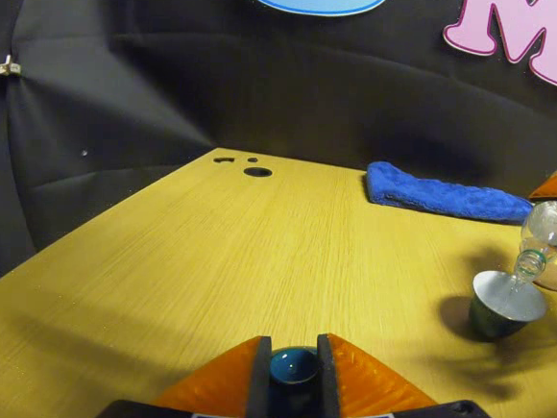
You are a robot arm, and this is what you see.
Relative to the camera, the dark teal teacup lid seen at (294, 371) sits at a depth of 11.3 cm.
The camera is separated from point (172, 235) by 33.0 cm.
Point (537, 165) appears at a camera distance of 52.5 cm.
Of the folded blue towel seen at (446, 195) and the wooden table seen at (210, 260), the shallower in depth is the wooden table.
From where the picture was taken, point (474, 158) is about 56.6 cm away.
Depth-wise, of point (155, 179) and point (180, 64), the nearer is point (180, 64).
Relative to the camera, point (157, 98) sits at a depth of 61.5 cm.
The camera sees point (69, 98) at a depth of 52.1 cm.
